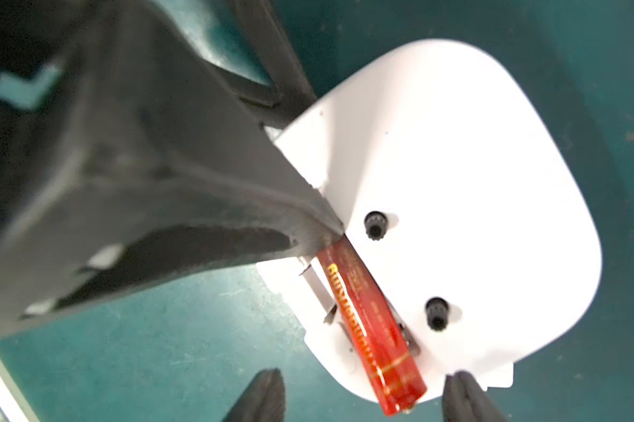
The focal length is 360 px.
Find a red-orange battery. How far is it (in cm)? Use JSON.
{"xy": [369, 325], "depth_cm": 10.9}
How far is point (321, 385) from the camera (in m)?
0.166
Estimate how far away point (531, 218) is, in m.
0.103
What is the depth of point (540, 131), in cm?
10.0
